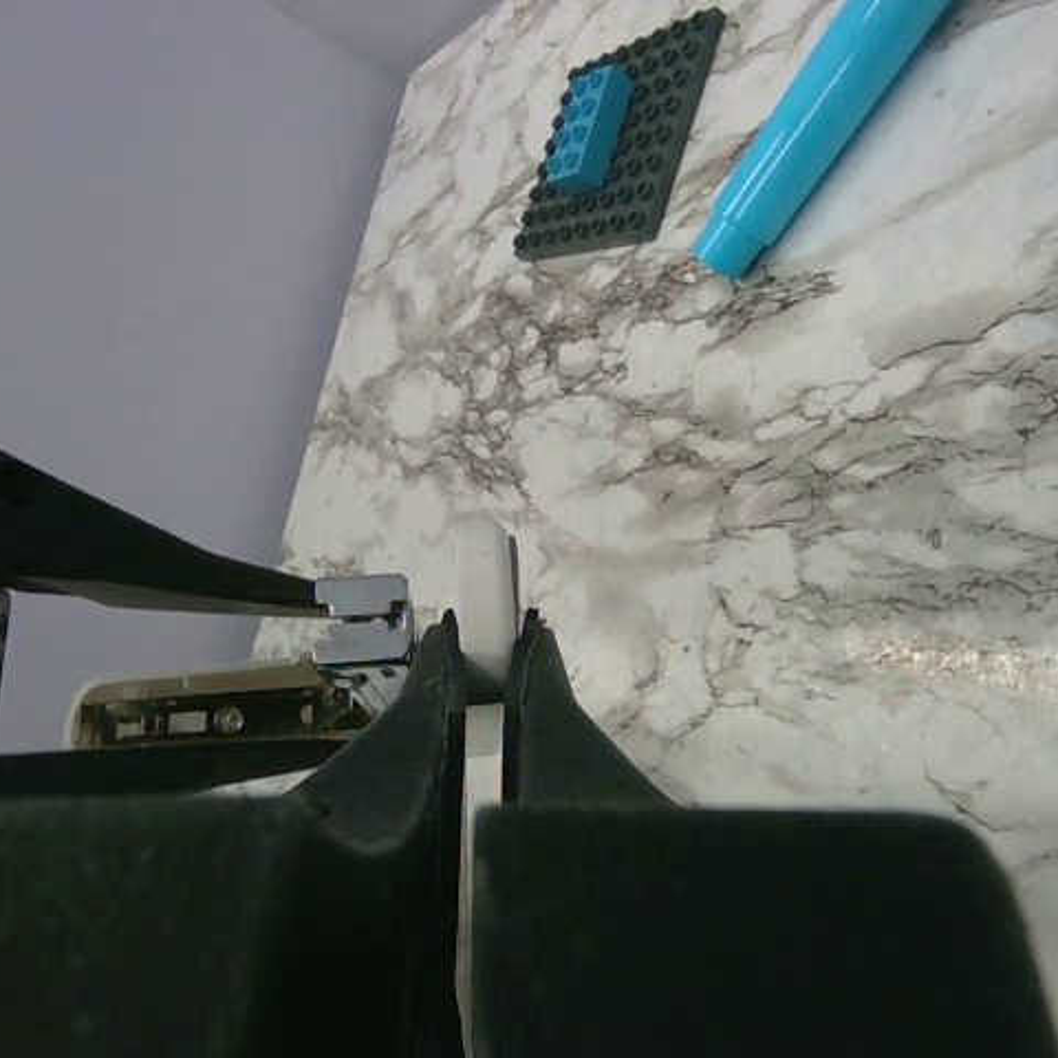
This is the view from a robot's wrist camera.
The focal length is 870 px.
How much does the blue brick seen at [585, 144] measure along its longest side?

7 cm

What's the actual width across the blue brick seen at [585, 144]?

3 cm

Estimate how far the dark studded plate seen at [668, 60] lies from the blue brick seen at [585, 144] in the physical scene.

6 cm

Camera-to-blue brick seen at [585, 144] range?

48 cm

